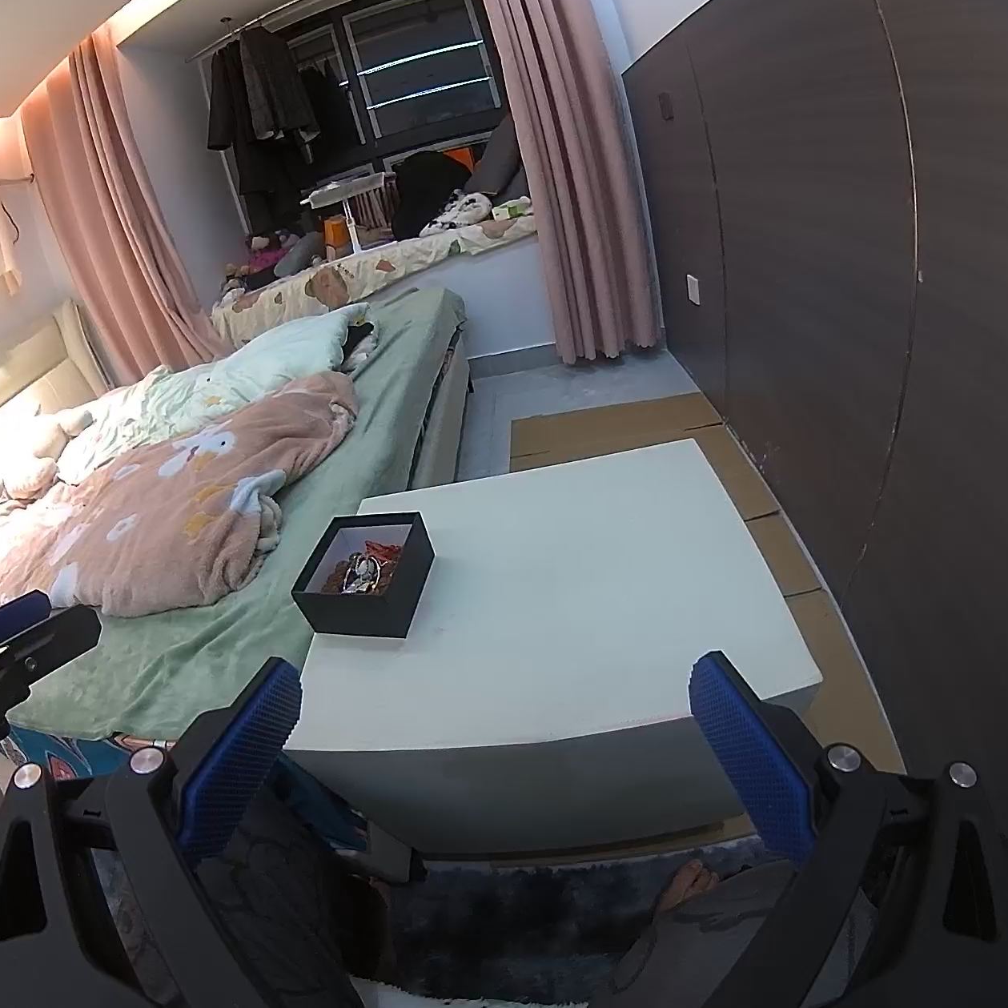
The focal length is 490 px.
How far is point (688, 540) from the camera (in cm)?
46.0
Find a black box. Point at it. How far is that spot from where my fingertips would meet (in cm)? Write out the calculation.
Where the fingertips would meet: pixel (498, 651), depth ≈ 12.9 cm
Black box: pixel (331, 612), depth ≈ 44.6 cm
Forward = object depth - fingertip depth = 44.6 - 12.9 = 31.7 cm
Right of the fingertips ≈ -15.5 cm
Down from the fingertips ≈ 5.5 cm
Total distance = sqrt(forward^2 + right^2 + down^2) = sqrt(31.7^2 + (-15.5)^2 + 5.5^2) = 35.7 cm
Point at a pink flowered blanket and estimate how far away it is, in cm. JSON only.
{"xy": [175, 521], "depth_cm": 58.0}
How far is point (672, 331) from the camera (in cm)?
179.9
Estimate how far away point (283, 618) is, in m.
0.51
